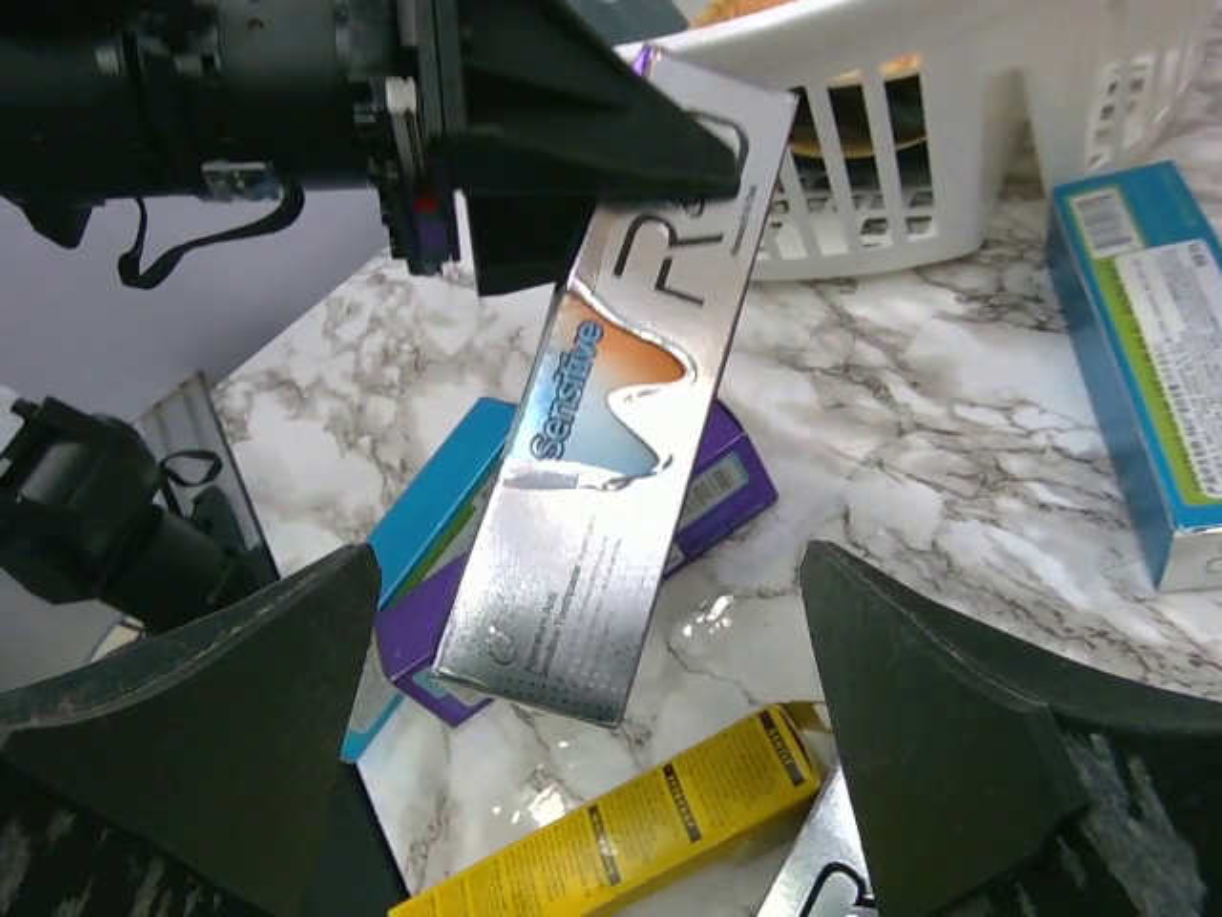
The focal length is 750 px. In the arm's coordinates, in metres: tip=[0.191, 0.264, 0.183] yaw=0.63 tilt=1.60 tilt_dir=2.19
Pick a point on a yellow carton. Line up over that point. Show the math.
Yellow carton: at (749, 774)
Going straight down, the gripper lands at: (761, 776)
Gap right in the image ≈ -0.004 m
Gap up in the image ≈ 0.002 m
Image right, in the arm's axes = (cos(yaw), sin(yaw)) = (cos(0.63), sin(0.63)) = (0.808, 0.589)
Image up, in the arm's axes = (-sin(yaw), cos(yaw)) = (-0.589, 0.808)
Move = gap right × image right + gap up × image up = -0.004 × (0.808, 0.589) + 0.002 × (-0.589, 0.808) = (-0.004, -0.001) m
New position = tip + move = (0.191, 0.264) + (-0.004, -0.001) = (0.187, 0.263) m
Distance to move = √((-0.004)² + (-0.001)²) = 0.004 m
Lined up before moving (within 0.02 m)? 0.004 < 0.02, so yes
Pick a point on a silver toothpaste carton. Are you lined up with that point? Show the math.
Silver toothpaste carton: at (554, 606)
Going straight down, the gripper lands at: (761, 776)
Gap right in the image ≈ -0.022 m
Gap up in the image ≈ 0.011 m
Image right, in the arm's axes = (cos(yaw), sin(yaw)) = (cos(0.63), sin(0.63)) = (0.808, 0.589)
Image up, in the arm's axes = (-sin(yaw), cos(yaw)) = (-0.589, 0.808)
Move = gap right × image right + gap up × image up = -0.022 × (0.808, 0.589) + 0.011 × (-0.589, 0.808) = (-0.024, -0.004) m
New position = tip + move = (0.191, 0.264) + (-0.024, -0.004) = (0.167, 0.260) m
Distance to move = √((-0.024)² + (-0.004)²) = 0.024 m
Lined up (within 0.02 m)? 0.024 ≥ 0.02, so no
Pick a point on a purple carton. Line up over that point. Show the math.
Purple carton: at (732, 488)
Going straight down, the gripper lands at: (761, 776)
Gap right in the image ≈ 0.002 m
Gap up in the image ≈ 0.127 m
Image right, in the arm's axes = (cos(yaw), sin(yaw)) = (cos(0.63), sin(0.63)) = (0.808, 0.589)
Image up, in the arm's axes = (-sin(yaw), cos(yaw)) = (-0.589, 0.808)
Move = gap right × image right + gap up × image up = 0.002 × (0.808, 0.589) + 0.127 × (-0.589, 0.808) = (-0.073, 0.104) m
New position = tip + move = (0.191, 0.264) + (-0.073, 0.104) = (0.118, 0.368) m
Distance to move = √((-0.073)² + 0.104²) = 0.127 m
Lined up before moving (within 0.02 m)? 0.127 ≥ 0.02, so no
